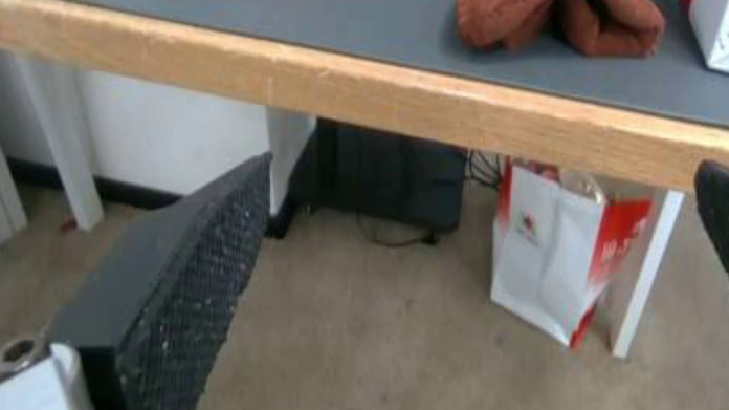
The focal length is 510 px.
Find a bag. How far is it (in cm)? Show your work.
Location: (560, 237)
Edge pixels: (494, 227), (611, 274)
Apparent size = sqrt((611 - 494)^2 + (274 - 227)^2) = 126 px
Actual size ≈ 24.0 cm
Distance = focal length * actual size / apparent size = 510 * 24.0 / 126 = 97.1 cm
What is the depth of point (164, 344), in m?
0.078
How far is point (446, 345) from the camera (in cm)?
103.9
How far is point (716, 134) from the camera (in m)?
0.239
